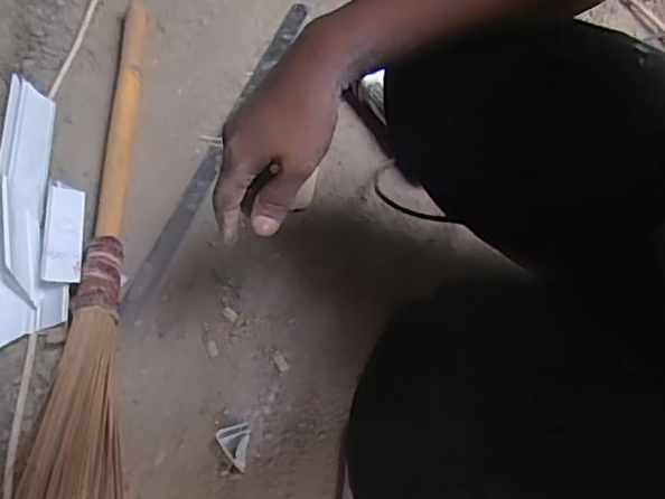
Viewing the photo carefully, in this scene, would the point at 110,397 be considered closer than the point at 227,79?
Yes

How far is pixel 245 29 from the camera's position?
98.7 centimetres

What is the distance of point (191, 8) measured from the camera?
3.269 feet

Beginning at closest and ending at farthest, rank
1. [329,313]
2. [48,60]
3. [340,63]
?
[340,63], [329,313], [48,60]

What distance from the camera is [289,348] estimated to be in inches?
29.09

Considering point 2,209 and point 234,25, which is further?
point 234,25

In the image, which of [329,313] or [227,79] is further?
[227,79]

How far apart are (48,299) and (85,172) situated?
0.21m

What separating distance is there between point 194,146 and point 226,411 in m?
0.38

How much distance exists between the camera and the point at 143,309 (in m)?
0.76

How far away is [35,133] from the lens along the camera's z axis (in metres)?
0.82

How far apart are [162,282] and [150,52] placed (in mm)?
384

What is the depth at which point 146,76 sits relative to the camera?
0.91 m

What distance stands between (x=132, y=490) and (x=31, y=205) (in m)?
0.37

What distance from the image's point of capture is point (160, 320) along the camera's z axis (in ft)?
2.47

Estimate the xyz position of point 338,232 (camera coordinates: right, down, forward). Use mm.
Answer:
(8, -23, 818)

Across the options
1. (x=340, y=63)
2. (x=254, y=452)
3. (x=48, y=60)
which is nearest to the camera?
(x=340, y=63)

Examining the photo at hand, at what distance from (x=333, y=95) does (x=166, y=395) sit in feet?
1.41

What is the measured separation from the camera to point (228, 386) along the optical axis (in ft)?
2.35

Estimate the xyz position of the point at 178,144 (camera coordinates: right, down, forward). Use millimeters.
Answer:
(-216, -147, 874)

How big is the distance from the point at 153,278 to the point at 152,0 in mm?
483

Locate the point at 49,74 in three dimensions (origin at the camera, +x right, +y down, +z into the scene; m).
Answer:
(-0.423, -0.262, 0.929)

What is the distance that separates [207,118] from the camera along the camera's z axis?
90.6cm
